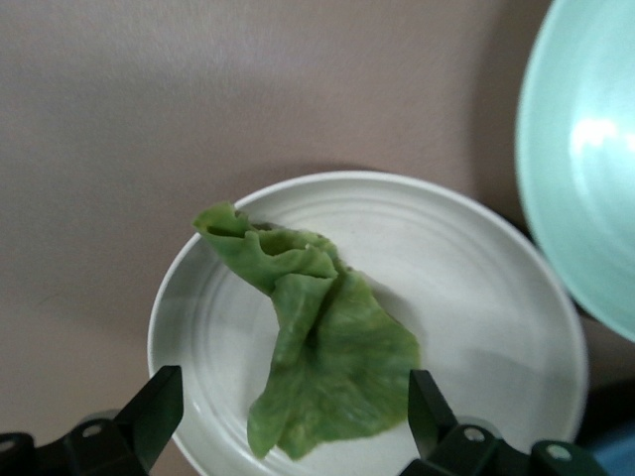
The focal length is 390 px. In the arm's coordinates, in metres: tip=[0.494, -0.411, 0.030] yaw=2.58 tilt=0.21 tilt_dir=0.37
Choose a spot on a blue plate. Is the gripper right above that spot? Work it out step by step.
Blue plate: at (576, 113)
Where the gripper would land: (303, 364)
Gap right in the image ≈ 0.106 m
Gap up in the image ≈ 0.111 m
Image right, in the arm's axes = (cos(yaw), sin(yaw)) = (cos(2.58), sin(2.58)) = (-0.846, 0.533)
Image up, in the arm's axes = (-sin(yaw), cos(yaw)) = (-0.533, -0.846)
Move = gap right × image right + gap up × image up = 0.106 × (-0.846, 0.533) + 0.111 × (-0.533, -0.846) = (-0.149, -0.037) m
Goal = tip + move = (0.494, -0.411) + (-0.149, -0.037) = (0.345, -0.448) m
Length of the move = √((-0.149)² + (-0.037)²) = 0.154 m
Lined up (within 0.02 m)? 0.154 ≥ 0.02, so no
